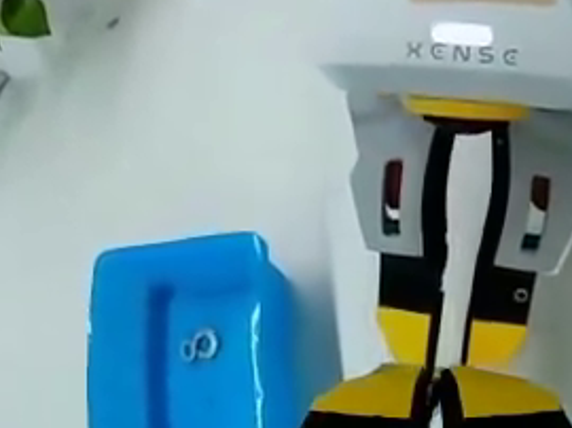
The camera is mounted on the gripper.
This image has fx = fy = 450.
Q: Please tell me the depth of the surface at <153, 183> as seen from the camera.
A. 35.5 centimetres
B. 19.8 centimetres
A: A
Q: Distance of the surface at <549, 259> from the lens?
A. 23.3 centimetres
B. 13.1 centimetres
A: B
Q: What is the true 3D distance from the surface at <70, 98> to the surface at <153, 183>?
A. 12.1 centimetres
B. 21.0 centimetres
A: B
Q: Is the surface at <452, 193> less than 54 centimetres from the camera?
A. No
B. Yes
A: B
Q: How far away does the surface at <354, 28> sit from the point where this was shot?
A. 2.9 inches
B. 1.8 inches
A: A
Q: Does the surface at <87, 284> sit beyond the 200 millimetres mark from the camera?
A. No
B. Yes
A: B
